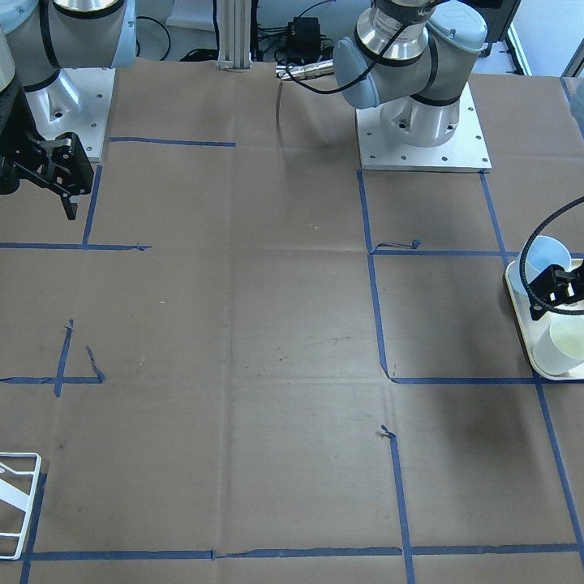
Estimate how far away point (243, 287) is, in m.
0.94
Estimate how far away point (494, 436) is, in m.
0.83
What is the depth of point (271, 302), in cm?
92.4
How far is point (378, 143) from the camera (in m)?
1.09
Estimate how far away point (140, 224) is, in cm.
98.9
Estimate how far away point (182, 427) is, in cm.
80.8
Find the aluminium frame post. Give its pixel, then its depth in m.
(234, 15), 1.088 m
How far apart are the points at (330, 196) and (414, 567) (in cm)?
62.1
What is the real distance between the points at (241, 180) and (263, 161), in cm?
6.9
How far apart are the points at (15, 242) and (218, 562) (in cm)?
61.1
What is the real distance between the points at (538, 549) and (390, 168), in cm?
68.1
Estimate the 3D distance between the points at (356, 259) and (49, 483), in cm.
58.9
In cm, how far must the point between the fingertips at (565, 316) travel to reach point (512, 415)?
17.1
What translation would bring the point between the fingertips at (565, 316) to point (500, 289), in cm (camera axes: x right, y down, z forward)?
-2.0, -3.9, 17.4
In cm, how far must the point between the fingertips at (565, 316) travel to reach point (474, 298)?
18.1
